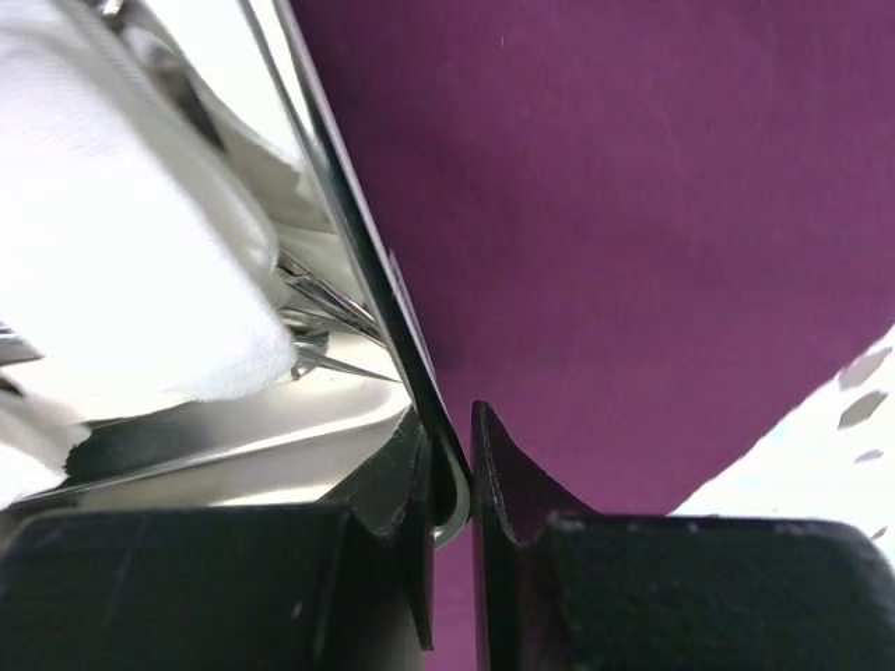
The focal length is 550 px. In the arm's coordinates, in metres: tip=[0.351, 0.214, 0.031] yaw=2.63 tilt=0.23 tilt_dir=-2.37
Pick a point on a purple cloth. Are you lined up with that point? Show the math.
Purple cloth: at (632, 199)
Where the gripper would land: (450, 372)
Offset right in the picture: about 0.043 m
Offset up in the picture: about 0.054 m
Picture right, in the arm's axes = (cos(yaw), sin(yaw)) = (cos(2.63), sin(2.63)) = (-0.872, 0.490)
Picture up, in the arm's axes = (-sin(yaw), cos(yaw)) = (-0.490, -0.872)
Move = offset right * picture right + offset up * picture up = 0.043 * (-0.872, 0.490) + 0.054 * (-0.490, -0.872) = (-0.064, -0.026) m
Target = tip + move = (0.351, 0.214) + (-0.064, -0.026) = (0.287, 0.188) m
Length of the move = sqrt((-0.064)^2 + (-0.026)^2) = 0.069 m
Lined up (within 0.02 m)? 0.069 >= 0.02, so no
